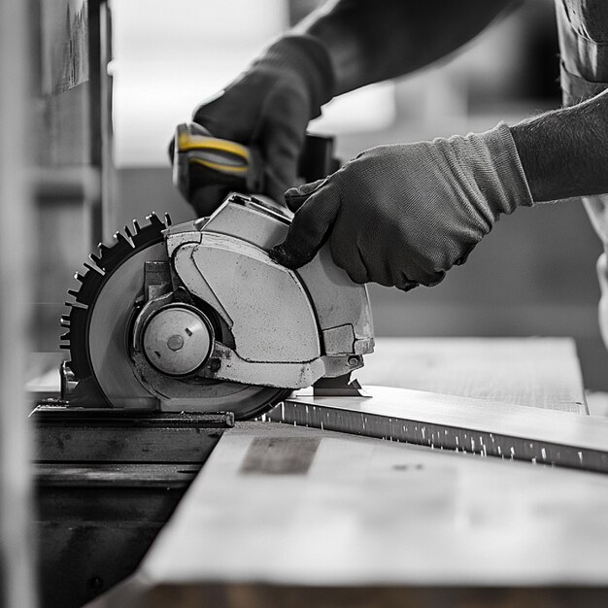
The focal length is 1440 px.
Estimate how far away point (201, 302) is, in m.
1.187
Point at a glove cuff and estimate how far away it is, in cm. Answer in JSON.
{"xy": [501, 169], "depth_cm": 119.5}
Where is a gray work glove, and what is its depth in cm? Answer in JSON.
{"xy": [407, 208], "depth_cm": 116.5}
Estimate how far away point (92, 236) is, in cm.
166.2
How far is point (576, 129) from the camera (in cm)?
119.6
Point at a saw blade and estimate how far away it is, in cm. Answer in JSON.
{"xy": [114, 324], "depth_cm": 120.9}
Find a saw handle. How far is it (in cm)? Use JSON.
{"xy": [237, 161], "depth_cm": 139.7}
